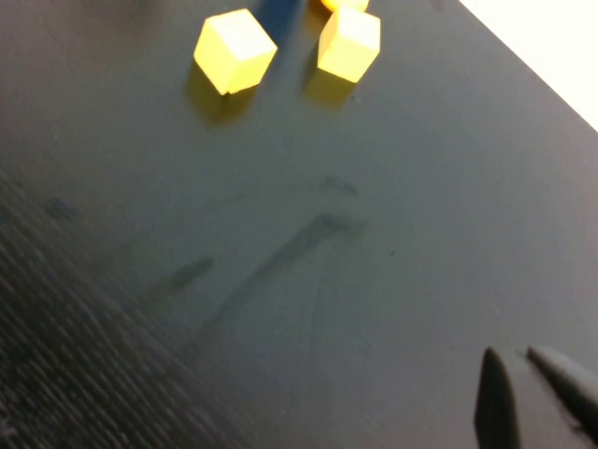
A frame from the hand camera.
Between pixel (198, 94) and pixel (558, 134), the one more in the foreground is pixel (198, 94).
Pixel (142, 343) appears at a camera distance of 11 inches.
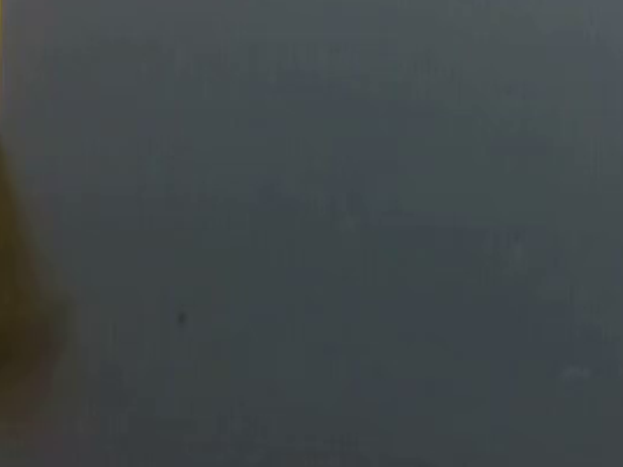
Between pixel (38, 84) and pixel (600, 463), the one more in the foreground is pixel (600, 463).
Pixel (600, 317) appears at a camera distance of 14 inches.
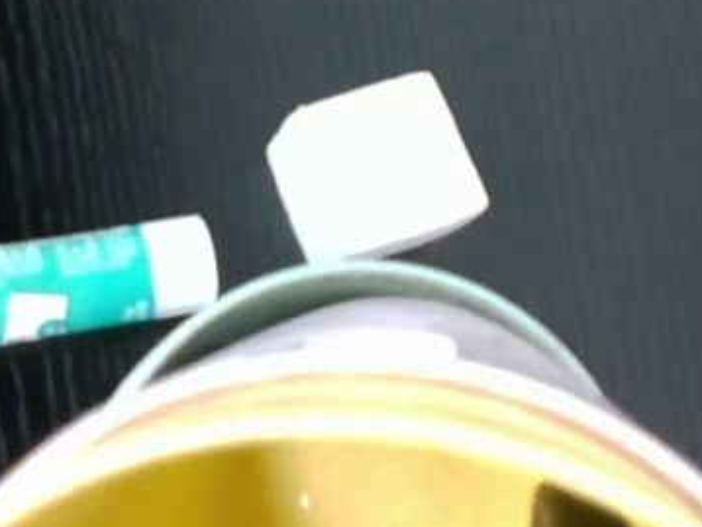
Pixel (106, 157) appears at a camera distance of 12 inches.
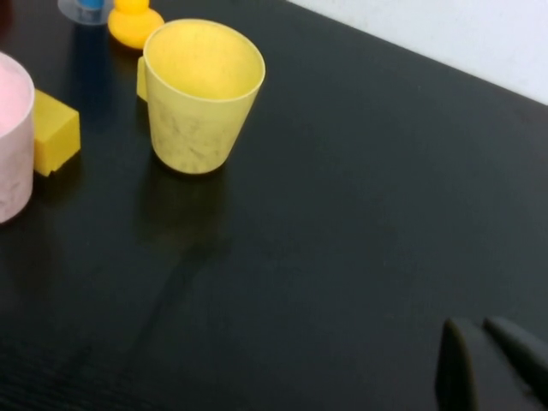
Pixel (187, 126) appears at a camera distance of 14 inches.
